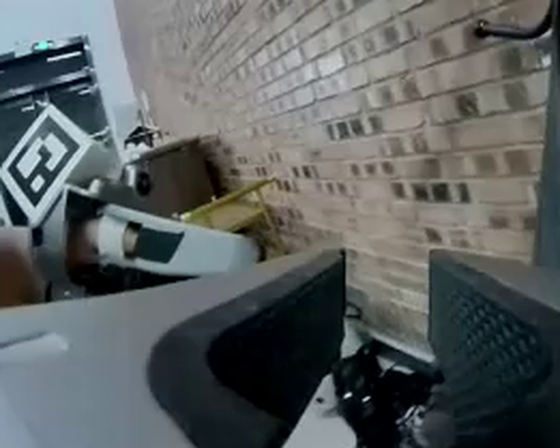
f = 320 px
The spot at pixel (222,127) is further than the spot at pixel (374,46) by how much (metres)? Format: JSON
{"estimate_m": 1.12}
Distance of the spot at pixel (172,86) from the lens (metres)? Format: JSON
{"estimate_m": 2.41}
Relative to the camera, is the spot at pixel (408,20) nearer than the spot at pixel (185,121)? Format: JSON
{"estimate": true}
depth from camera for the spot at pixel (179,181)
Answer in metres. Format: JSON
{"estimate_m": 1.94}
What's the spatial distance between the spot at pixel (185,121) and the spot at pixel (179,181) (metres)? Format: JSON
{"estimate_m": 0.72}
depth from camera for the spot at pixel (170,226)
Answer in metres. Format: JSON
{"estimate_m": 0.23}
